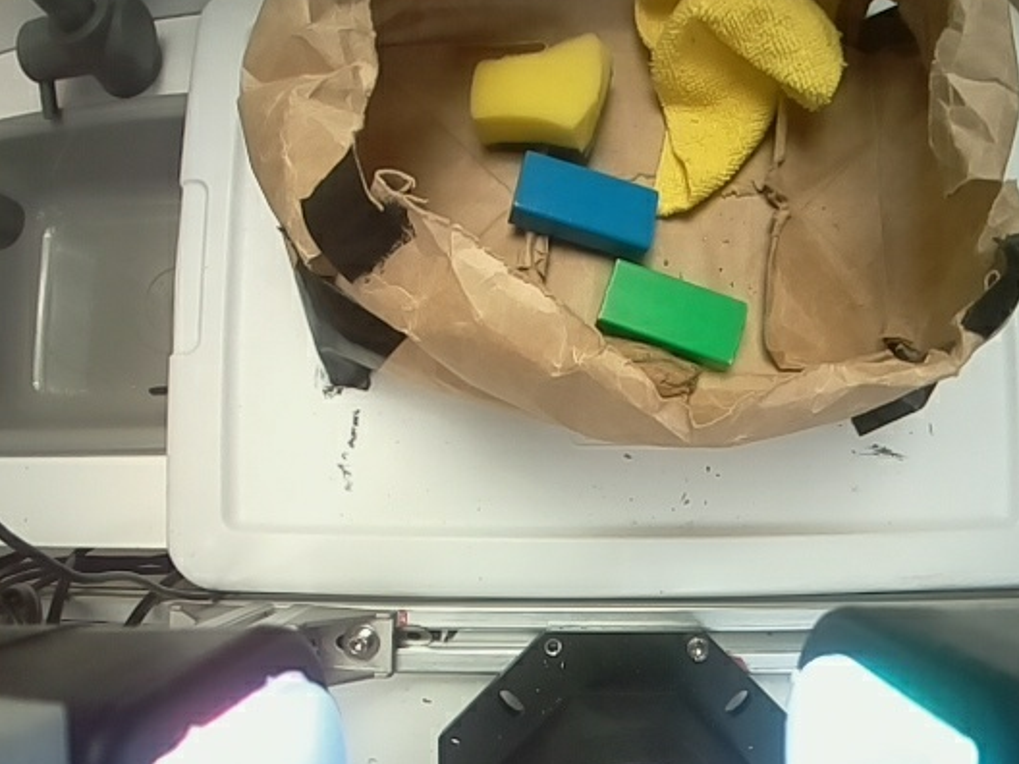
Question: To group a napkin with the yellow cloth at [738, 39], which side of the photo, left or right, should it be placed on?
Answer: Right.

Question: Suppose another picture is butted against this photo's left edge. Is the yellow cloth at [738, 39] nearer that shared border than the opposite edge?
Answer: No.

